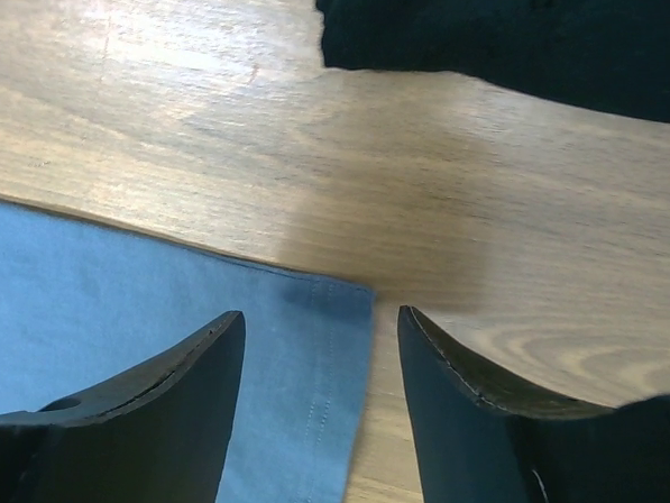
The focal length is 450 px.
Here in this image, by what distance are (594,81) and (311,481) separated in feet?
0.639

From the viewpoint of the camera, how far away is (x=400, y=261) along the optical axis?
0.158 metres

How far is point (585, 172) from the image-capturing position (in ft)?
0.450

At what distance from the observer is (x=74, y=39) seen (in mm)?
148

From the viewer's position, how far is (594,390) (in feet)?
0.540

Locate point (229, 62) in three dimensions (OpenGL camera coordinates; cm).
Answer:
(-3.4, 6.1, -14.3)

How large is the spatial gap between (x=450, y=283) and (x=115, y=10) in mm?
144

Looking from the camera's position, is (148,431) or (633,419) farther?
(148,431)

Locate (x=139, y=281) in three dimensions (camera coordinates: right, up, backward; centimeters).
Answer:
(-8.0, -1.2, -18.0)

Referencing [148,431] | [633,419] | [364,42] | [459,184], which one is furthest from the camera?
[459,184]

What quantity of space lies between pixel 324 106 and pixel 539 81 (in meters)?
0.063

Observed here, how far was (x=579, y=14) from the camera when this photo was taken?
0.102 meters

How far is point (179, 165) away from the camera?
0.522 ft

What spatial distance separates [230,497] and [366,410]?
94 mm

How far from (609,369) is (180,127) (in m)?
0.177

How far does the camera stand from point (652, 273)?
14.5cm

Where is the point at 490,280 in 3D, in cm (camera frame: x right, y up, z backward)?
(5.5, -1.0, -15.6)

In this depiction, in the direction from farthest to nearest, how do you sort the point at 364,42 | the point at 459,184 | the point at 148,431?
the point at 459,184
the point at 364,42
the point at 148,431

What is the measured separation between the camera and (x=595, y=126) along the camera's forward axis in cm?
13.2

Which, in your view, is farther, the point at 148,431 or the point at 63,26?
the point at 63,26

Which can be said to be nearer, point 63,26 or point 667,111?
point 667,111

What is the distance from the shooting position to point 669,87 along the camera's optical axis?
11.0cm

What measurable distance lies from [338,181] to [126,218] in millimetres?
85
